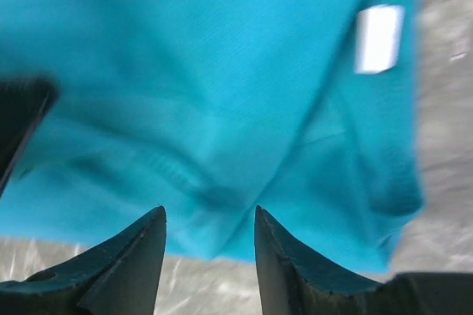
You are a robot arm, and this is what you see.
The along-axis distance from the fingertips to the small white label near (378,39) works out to 5.6 centimetres.
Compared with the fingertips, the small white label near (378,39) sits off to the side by 7.2 centimetres right.
